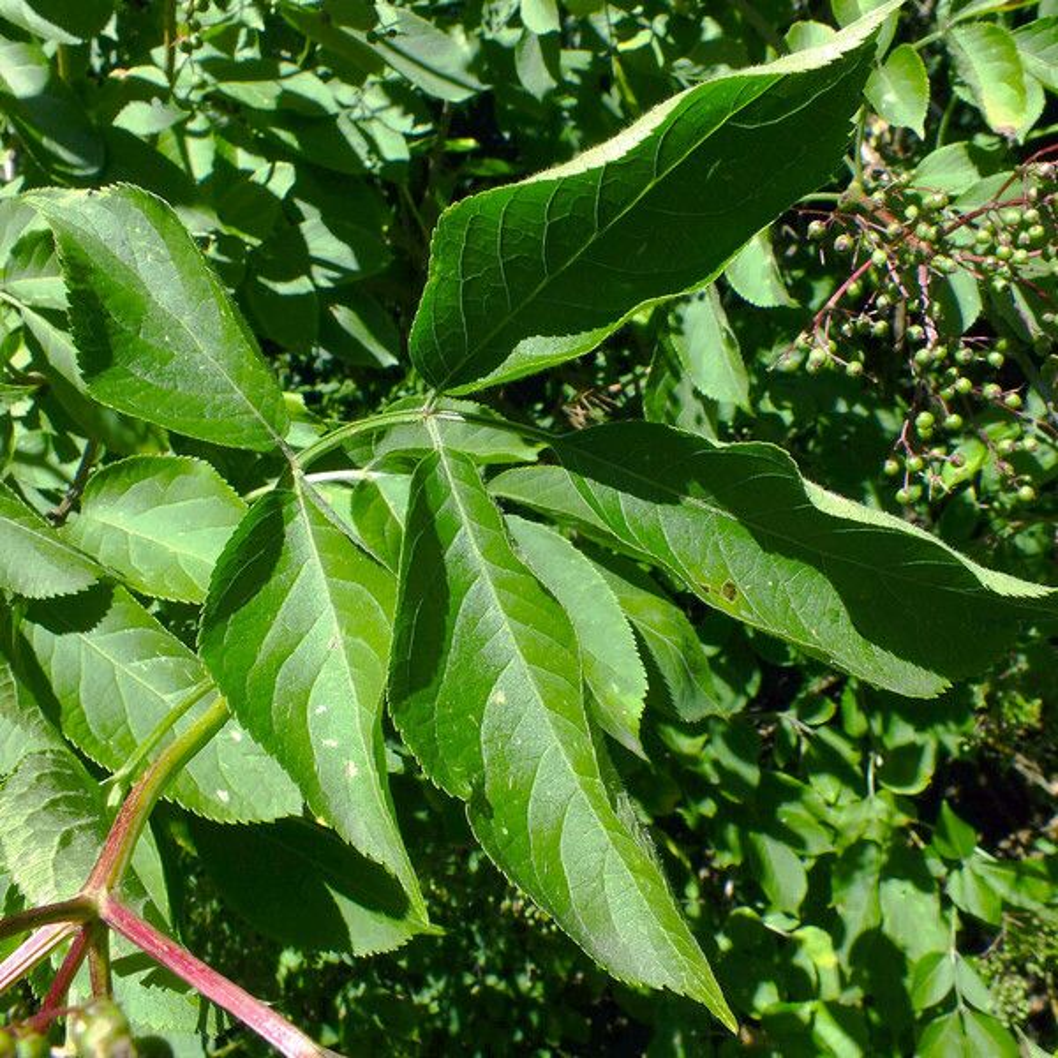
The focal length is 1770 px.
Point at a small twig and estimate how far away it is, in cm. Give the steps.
Location: (76, 485)
Edge pixels: (55, 524), (97, 441)
Size in the image = sqrt((97 - 55)^2 + (524 - 441)^2) = 93 px
Actual size ≈ 2.4 cm
Distance = focal length * actual size / size in the image = 1770 * 2.4 / 93 = 45.7 cm
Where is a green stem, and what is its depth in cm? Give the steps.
Location: (413, 418)
Edge pixels: (297, 457), (554, 434)
Size in the image = sqrt((554 - 297)^2 + (457 - 434)^2) = 258 px
Actual size ≈ 5.1 cm
Distance = focal length * actual size / size in the image = 1770 * 5.1 / 258 = 35.0 cm
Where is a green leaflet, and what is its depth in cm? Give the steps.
Location: (522, 736)
Edge pixels: (417, 471), (723, 1021)
Size in the image = sqrt((723 - 417)^2 + (1021 - 471)^2) = 629 px
Actual size ≈ 11.1 cm
Distance = focal length * actual size / size in the image = 1770 * 11.1 / 629 = 31.2 cm
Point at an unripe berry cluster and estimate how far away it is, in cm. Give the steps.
Location: (940, 318)
Edge pixels: (923, 187), (961, 476)
Size in the image = sqrt((961 - 923)^2 + (476 - 187)^2) = 291 px
Actual size ≈ 8.1 cm
Distance = focal length * actual size / size in the image = 1770 * 8.1 / 291 = 49.3 cm
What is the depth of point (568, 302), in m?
0.323
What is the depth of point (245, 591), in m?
0.321
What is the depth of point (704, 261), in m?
0.313
